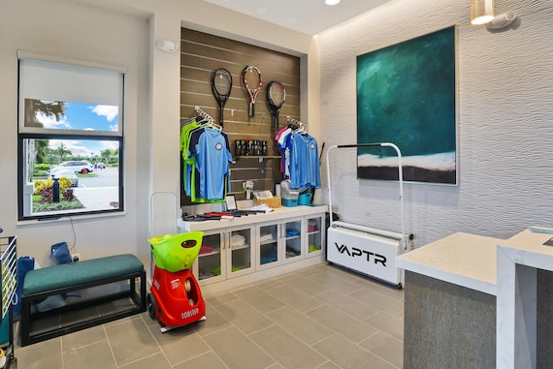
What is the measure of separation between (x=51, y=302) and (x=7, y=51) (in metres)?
2.41

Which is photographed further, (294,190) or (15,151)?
(294,190)

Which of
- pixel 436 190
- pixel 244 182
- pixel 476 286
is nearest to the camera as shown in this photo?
pixel 476 286

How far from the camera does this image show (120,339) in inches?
104

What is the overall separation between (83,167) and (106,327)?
1656 mm

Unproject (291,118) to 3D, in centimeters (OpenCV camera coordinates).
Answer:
(23, -102, 486)

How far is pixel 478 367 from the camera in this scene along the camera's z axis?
4.63ft

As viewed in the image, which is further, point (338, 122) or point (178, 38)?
point (338, 122)

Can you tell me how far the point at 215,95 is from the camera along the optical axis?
4067 mm

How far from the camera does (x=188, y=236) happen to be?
2827mm

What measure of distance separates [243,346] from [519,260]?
6.76ft

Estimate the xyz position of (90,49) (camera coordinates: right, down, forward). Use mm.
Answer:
(-1961, -1426, 3326)

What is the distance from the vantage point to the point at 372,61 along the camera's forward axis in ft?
13.4

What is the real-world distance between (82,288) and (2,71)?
2143 millimetres

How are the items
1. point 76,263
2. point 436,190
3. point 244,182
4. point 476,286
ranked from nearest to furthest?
1. point 476,286
2. point 76,263
3. point 436,190
4. point 244,182

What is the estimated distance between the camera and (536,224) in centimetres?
283

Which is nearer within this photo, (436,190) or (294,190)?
(436,190)

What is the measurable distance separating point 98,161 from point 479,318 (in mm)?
3606

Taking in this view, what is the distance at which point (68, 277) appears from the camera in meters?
2.68

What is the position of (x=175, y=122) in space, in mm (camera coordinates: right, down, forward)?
(-1162, -713, 3621)

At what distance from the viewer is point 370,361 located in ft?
7.69

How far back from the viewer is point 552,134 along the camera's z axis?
2.73m

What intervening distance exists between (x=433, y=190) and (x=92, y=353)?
11.8 feet
